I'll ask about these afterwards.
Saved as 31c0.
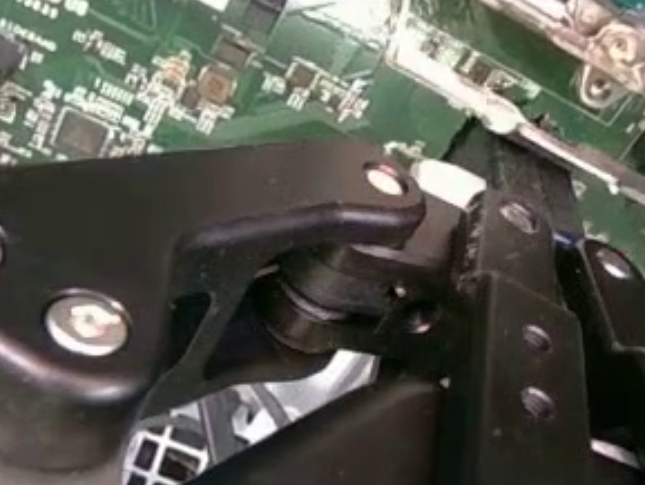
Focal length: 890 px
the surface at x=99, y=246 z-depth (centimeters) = 8
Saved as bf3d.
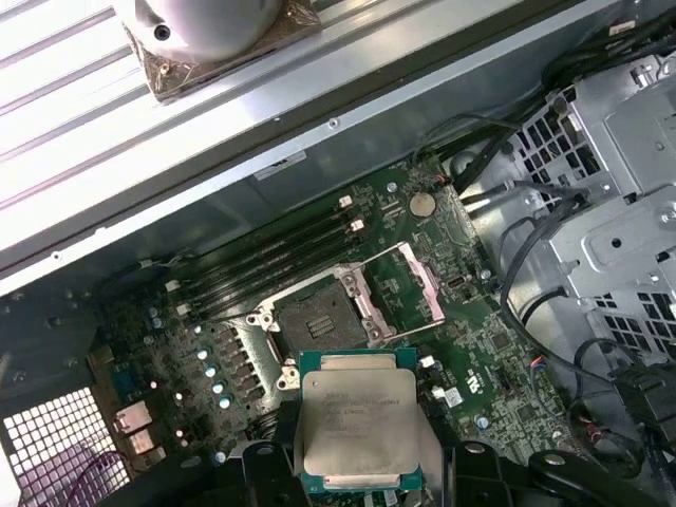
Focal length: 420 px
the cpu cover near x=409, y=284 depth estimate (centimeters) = 33
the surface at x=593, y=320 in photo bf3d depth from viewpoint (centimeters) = 34
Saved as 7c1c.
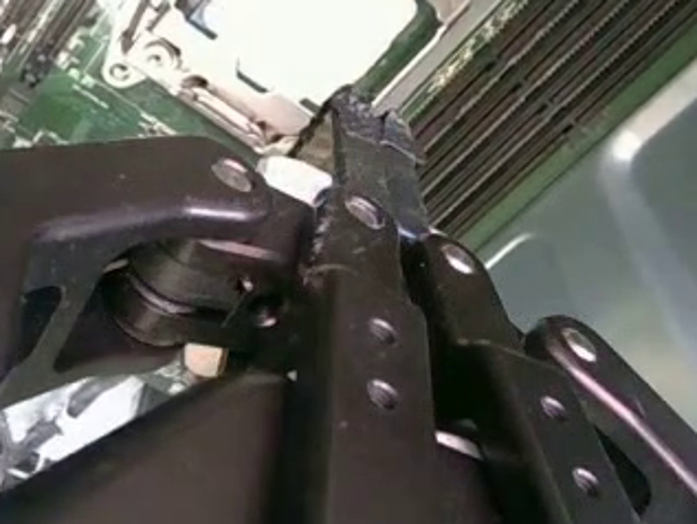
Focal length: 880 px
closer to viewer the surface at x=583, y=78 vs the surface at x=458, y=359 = surface at x=458, y=359
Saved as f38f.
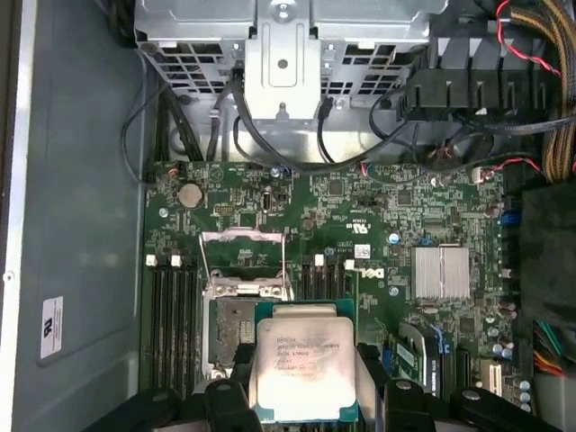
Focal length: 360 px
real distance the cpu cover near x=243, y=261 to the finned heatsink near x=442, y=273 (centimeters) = 16
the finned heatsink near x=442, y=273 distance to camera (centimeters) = 29
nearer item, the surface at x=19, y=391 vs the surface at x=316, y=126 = surface at x=19, y=391
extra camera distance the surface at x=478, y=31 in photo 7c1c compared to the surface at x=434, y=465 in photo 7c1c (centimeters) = 15
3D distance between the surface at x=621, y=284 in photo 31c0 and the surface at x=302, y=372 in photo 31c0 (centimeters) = 5
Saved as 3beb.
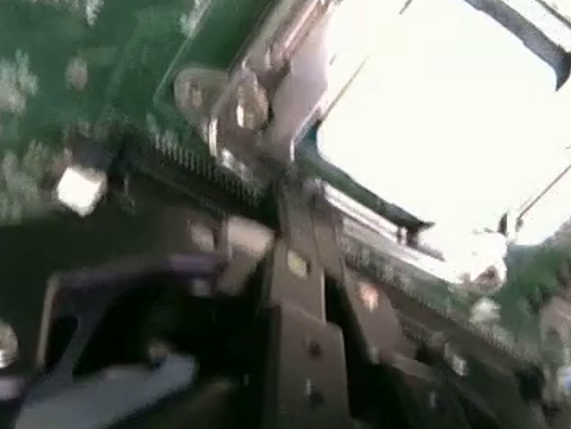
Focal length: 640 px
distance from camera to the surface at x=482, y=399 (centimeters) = 11
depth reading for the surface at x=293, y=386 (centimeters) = 8
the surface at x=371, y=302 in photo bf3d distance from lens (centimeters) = 32
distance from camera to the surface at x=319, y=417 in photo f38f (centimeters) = 15
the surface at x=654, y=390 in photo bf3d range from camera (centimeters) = 25
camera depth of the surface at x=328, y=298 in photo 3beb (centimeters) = 12
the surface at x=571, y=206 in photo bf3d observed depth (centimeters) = 27
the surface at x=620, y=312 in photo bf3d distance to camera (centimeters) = 31
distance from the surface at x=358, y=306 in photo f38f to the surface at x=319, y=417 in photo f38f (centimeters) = 15
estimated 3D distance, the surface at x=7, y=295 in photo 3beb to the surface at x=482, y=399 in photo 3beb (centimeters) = 8
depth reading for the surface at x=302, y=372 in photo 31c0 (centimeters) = 11
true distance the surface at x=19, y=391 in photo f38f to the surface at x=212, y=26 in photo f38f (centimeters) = 23
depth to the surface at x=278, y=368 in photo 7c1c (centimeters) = 9
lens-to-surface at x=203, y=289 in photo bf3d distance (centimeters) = 33
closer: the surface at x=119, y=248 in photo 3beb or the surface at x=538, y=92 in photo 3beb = surface at x=119, y=248 in photo 3beb
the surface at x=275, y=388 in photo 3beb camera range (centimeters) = 8
